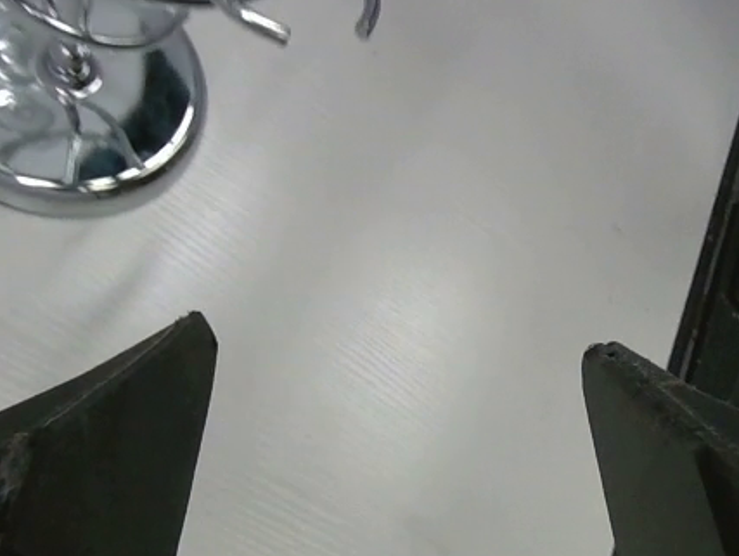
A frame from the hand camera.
1. How far does the camera sit from pixel (28, 291)? Answer in a sentence.
The distance from the camera to pixel (28, 291) is 35.2 cm.
2. For pixel (113, 522) and pixel (149, 284), which is farther from the camera? Answer in a sentence.
Given pixel (113, 522) and pixel (149, 284), the farther one from the lens is pixel (149, 284).
3. Let me know the depth of pixel (302, 262). Answer in a sentence.
Along the camera's viewing axis, pixel (302, 262) is 41.7 cm out.
4. So how far away from us is pixel (713, 269) in this picture? Answer in a sentence.
The distance between the lens and pixel (713, 269) is 56.7 cm.
5. Less than 30 cm from the camera: is that where pixel (651, 388) is?
yes
